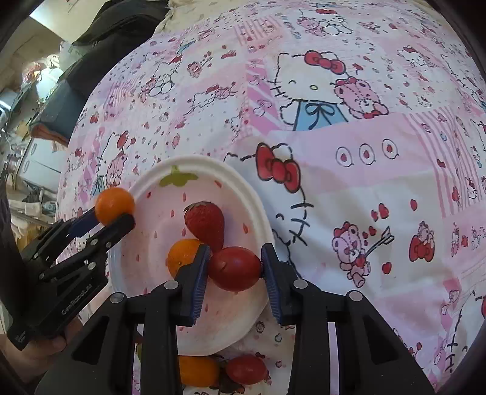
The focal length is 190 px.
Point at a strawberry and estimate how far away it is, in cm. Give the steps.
Location: (204, 223)
Endpoints: (188, 206), (224, 237)
Apparent size = √((224 − 188)² + (237 − 206)²) = 48 px
True size ≈ 4.1 cm
Depth = focal length × true size ÷ apparent size = 190 × 4.1 ÷ 48 = 16.2 cm
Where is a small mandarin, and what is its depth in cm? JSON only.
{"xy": [182, 255], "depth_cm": 14.4}
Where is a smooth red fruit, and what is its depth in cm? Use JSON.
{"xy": [235, 268], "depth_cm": 9.8}
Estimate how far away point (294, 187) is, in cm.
14.1
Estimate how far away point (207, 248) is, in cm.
11.6
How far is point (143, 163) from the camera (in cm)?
22.1
